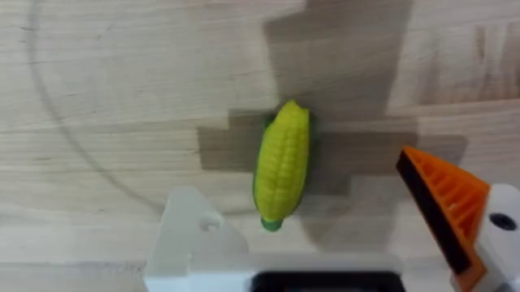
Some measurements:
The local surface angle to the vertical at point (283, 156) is 68 deg.
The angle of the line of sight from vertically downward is 27 deg.
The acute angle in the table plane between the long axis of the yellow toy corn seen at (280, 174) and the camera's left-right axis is 80 deg.
